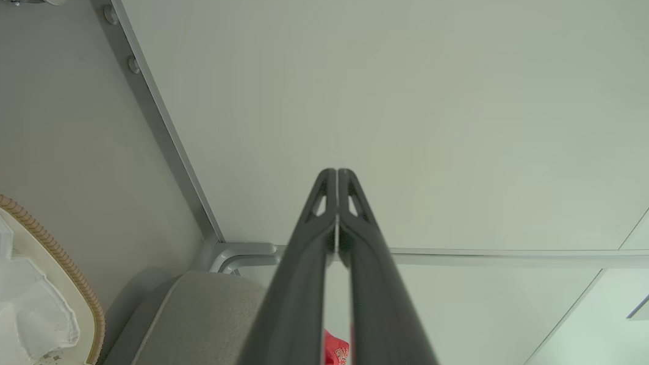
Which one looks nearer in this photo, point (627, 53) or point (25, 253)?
point (25, 253)

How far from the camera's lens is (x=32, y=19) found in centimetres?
47.8

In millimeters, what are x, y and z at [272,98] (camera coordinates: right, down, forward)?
(-110, -183, 641)

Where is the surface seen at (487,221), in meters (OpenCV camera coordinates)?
(0.430, 0.103, 0.767)

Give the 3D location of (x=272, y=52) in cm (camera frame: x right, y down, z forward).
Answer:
(-10.2, -26.0, 58.7)

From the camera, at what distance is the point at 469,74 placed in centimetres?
56.8

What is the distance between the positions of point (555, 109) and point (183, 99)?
78.2 cm

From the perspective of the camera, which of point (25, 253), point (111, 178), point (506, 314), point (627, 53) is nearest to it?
point (25, 253)

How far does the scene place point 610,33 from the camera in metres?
0.485

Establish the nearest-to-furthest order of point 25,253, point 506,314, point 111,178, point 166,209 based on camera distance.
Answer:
1. point 25,253
2. point 111,178
3. point 166,209
4. point 506,314

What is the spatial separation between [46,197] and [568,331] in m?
1.441

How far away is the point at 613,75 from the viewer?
52.1cm

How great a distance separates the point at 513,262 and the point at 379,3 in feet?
2.500

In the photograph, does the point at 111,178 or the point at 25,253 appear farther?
the point at 111,178

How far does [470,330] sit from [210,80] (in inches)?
43.63

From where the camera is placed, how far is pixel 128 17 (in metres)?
0.564

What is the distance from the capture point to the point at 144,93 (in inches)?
25.66

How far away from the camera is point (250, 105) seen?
0.653 meters

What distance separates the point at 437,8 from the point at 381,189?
1.349 ft

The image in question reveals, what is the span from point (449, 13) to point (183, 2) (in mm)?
487

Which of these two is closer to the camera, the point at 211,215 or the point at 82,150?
the point at 82,150

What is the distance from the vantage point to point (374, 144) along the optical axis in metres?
0.687

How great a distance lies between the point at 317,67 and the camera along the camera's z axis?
0.599m
